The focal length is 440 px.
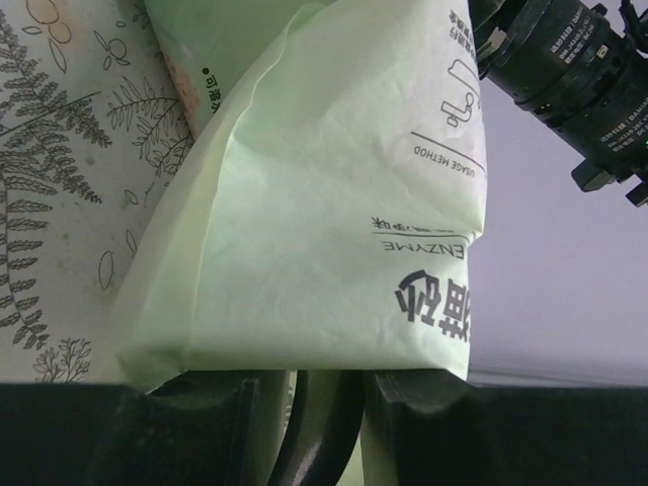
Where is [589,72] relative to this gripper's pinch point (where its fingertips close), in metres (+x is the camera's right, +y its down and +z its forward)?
(0.139, -0.109, 0.074)

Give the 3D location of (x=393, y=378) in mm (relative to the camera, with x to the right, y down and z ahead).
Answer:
(13, 25, 80)

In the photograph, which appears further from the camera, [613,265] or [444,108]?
[613,265]

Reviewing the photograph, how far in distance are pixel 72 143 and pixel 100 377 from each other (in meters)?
0.07

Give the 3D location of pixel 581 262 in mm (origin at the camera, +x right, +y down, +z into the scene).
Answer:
(351, 27, 583)

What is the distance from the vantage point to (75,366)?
0.13m

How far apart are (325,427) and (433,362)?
0.092 ft

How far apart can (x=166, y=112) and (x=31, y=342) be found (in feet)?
0.29

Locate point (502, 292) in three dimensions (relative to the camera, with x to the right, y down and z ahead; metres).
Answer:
(0.270, 0.074, 0.649)

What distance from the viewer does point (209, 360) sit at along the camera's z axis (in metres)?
0.09

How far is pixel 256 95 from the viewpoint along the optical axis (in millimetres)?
107

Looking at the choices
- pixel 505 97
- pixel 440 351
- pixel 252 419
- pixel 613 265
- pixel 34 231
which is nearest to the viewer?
pixel 252 419

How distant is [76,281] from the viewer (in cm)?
12.8

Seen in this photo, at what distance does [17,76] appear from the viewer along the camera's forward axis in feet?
0.38

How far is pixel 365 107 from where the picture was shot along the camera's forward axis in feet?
0.36

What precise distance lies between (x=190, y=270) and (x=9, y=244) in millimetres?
58

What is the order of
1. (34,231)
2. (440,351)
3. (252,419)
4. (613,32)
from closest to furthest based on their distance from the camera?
(252,419) → (440,351) → (34,231) → (613,32)

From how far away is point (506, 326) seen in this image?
0.68 metres

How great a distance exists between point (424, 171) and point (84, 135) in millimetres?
101

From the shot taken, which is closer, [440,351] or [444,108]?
[440,351]

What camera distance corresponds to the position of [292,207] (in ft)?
0.33

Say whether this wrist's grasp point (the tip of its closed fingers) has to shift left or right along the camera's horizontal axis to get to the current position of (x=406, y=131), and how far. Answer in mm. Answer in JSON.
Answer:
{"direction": "right", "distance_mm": 22}

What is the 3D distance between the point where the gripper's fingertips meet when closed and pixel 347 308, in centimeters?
5.5

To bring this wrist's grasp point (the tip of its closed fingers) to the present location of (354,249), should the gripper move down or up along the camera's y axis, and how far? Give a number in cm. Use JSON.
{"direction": "up", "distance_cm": 1.9}

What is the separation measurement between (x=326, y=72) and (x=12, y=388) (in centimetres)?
10.0

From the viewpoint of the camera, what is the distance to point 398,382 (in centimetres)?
7.6

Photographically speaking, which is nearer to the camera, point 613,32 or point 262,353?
point 262,353
